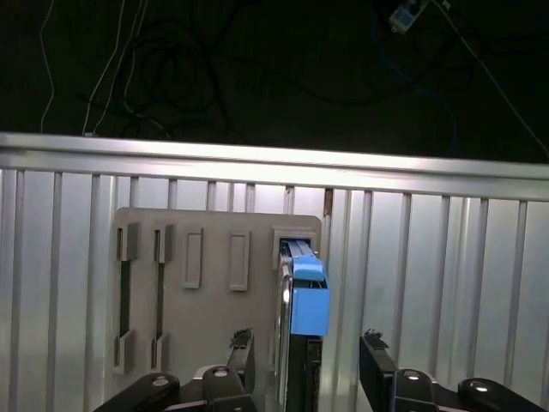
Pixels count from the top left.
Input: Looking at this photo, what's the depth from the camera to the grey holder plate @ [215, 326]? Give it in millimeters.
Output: 340 mm
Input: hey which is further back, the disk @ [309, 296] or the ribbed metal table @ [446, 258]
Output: the ribbed metal table
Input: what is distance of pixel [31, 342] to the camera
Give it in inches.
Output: 13.8 in
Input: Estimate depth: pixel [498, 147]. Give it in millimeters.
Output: 1163 mm
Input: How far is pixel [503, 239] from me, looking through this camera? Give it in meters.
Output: 0.345 m
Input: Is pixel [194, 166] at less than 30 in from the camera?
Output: yes
